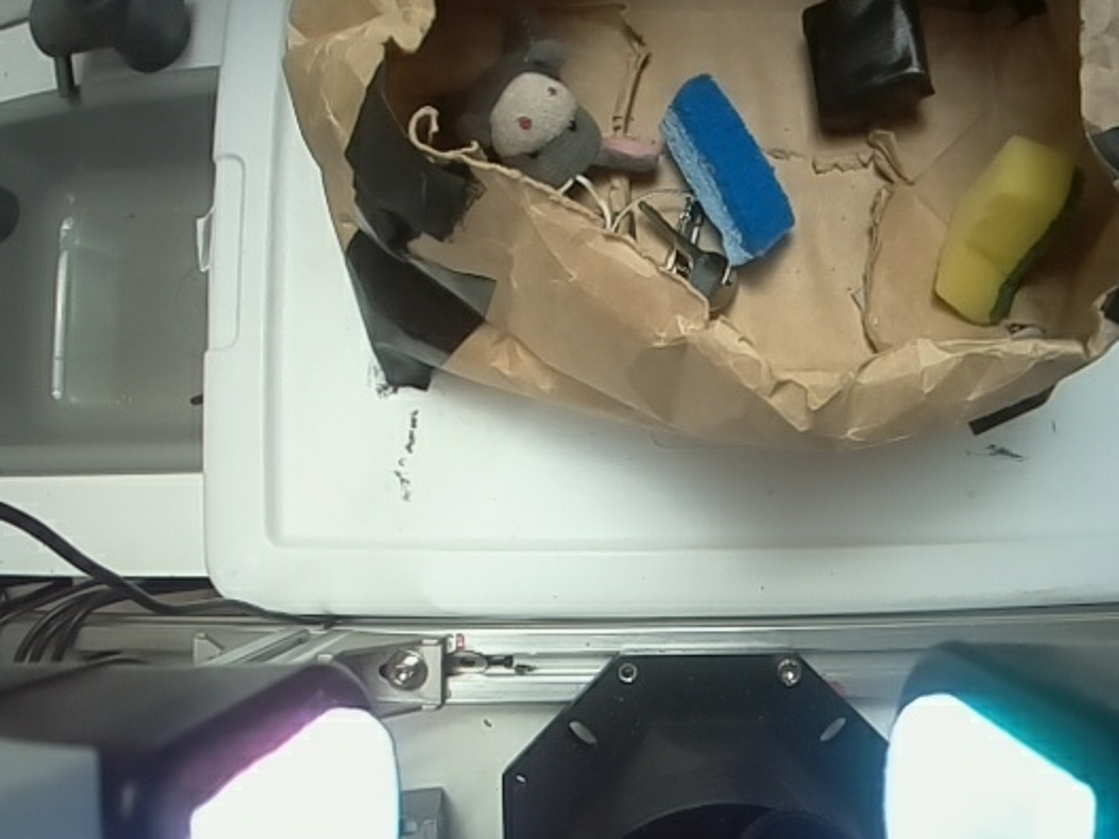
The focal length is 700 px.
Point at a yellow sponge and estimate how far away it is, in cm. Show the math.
Location: (1005, 227)
Edge pixels: (952, 313), (1046, 147)
Size in pixels = √((1046 - 952)² + (313 - 147)²) = 191 px
Actual size ≈ 6.8 cm
Distance = focal length · actual size / size in pixels = 700 · 6.8 / 191 = 24.9 cm
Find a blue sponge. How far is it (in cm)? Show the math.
Location: (725, 166)
Edge pixels: (680, 89), (770, 250)
Size in pixels = √((770 - 680)² + (250 - 89)²) = 184 px
Actual size ≈ 7.0 cm
Distance = focal length · actual size / size in pixels = 700 · 7.0 / 184 = 26.6 cm
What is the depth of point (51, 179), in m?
0.338
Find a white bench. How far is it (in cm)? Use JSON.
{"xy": [713, 515], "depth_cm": 27.9}
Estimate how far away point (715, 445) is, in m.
0.279
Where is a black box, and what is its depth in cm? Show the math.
Location: (869, 47)
Edge pixels: (809, 65), (922, 42)
Size in pixels = √((922 - 809)² + (65 - 42)²) = 115 px
Actual size ≈ 4.1 cm
Distance = focal length · actual size / size in pixels = 700 · 4.1 / 115 = 25.0 cm
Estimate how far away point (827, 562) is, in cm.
27.7
